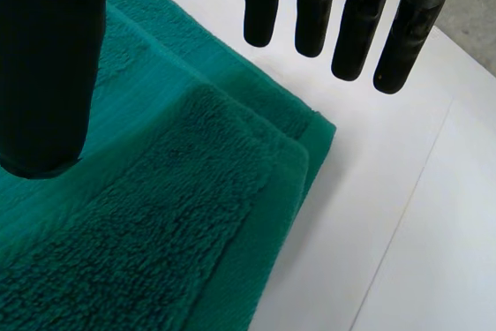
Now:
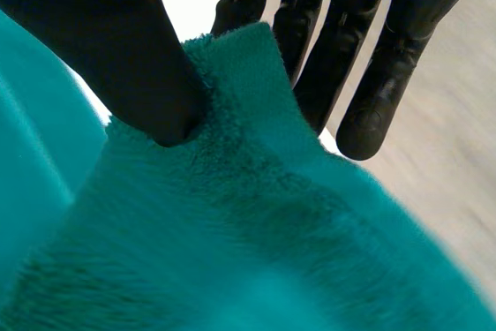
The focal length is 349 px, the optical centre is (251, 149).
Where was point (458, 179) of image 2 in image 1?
out of view
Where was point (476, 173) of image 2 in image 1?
out of view
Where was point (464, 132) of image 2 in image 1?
out of view
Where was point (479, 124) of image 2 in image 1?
out of view
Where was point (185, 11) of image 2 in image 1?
out of view
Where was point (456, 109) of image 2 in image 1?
out of view
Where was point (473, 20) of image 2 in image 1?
out of view
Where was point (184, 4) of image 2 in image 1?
out of view
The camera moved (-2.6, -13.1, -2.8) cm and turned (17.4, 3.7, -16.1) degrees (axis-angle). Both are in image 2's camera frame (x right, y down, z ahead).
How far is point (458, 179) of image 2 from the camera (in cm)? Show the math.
In image 1: out of view, so can't triangulate
Depth by eye ≈ 52.4 cm
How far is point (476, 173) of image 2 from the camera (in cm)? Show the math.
In image 1: out of view, so can't triangulate
Depth by eye ≈ 51.0 cm
